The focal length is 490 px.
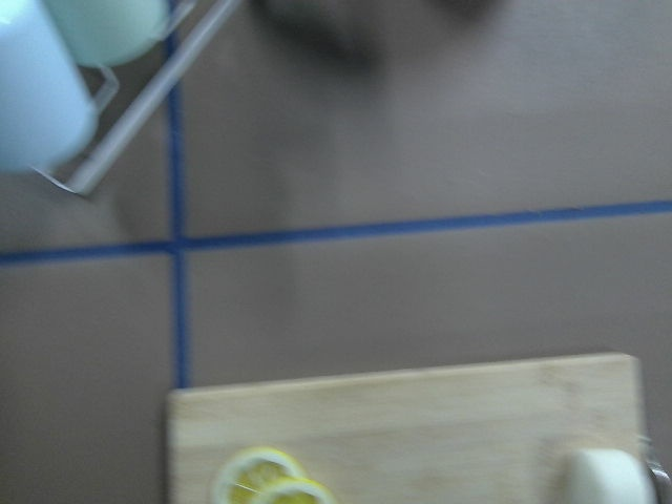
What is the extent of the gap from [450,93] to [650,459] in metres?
0.309

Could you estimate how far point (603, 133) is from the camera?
38.3 centimetres

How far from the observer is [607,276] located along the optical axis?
0.373m

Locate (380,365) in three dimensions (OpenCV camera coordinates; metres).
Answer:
(0.032, 0.081, 0.356)

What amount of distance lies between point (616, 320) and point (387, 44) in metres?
0.275

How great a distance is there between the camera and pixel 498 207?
37.3 cm

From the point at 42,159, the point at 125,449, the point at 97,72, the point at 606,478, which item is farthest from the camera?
the point at 97,72

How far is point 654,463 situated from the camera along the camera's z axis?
0.356 metres

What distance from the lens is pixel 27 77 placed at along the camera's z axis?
228mm

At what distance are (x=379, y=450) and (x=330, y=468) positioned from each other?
0.036 meters

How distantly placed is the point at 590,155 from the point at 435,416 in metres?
0.233

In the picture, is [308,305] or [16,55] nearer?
[16,55]

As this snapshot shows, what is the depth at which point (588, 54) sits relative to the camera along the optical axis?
1.274 ft

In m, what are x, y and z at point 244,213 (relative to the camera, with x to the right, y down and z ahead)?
(-0.068, -0.031, 0.362)

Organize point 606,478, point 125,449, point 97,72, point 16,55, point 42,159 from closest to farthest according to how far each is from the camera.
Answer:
point 16,55
point 42,159
point 606,478
point 125,449
point 97,72

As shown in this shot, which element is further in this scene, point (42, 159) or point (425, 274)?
point (425, 274)

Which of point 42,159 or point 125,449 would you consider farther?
point 125,449

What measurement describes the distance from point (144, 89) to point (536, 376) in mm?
355

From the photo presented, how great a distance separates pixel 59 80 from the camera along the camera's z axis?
247 millimetres

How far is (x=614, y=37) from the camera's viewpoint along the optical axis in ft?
1.282

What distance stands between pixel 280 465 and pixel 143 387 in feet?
0.366

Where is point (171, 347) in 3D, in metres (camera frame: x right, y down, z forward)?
(-0.118, 0.066, 0.349)

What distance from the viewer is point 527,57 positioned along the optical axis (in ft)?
1.264
